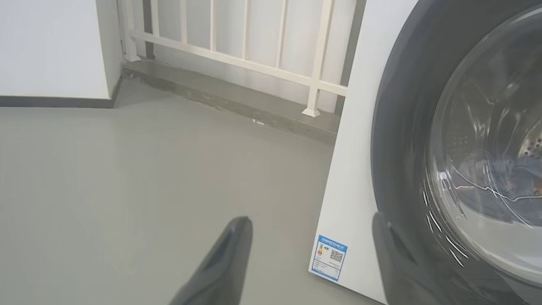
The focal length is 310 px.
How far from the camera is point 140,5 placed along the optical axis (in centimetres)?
170.0

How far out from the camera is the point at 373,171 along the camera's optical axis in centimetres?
49.8

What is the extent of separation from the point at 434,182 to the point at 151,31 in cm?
166.0

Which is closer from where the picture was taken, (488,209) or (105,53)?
(488,209)

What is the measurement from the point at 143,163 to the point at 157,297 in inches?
22.42

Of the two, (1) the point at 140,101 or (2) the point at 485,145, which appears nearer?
(2) the point at 485,145

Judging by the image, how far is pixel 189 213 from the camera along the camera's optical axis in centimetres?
86.9

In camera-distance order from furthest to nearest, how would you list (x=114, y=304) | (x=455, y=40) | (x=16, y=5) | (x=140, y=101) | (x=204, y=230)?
(x=140, y=101) → (x=16, y=5) → (x=204, y=230) → (x=114, y=304) → (x=455, y=40)

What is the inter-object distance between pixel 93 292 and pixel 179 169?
1.662ft

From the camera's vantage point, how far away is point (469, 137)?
0.449 m

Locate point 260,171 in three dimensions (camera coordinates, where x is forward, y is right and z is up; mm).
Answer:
(1126, -34, -70)

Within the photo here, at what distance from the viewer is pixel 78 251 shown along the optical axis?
719 mm

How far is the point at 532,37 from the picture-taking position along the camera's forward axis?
0.364m

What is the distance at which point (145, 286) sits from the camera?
644 mm

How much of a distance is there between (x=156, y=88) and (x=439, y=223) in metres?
1.587

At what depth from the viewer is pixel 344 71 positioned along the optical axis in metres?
1.379

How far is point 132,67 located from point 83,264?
1.307 metres

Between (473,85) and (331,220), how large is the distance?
1.133 ft

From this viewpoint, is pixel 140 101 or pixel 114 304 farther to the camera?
pixel 140 101

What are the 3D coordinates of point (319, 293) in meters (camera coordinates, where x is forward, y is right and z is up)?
(0.649, 0.105, -0.314)

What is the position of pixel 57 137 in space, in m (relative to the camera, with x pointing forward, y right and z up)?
(1.207, -0.741, 0.047)

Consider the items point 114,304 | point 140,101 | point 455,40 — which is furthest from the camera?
point 140,101

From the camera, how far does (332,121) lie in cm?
144.1
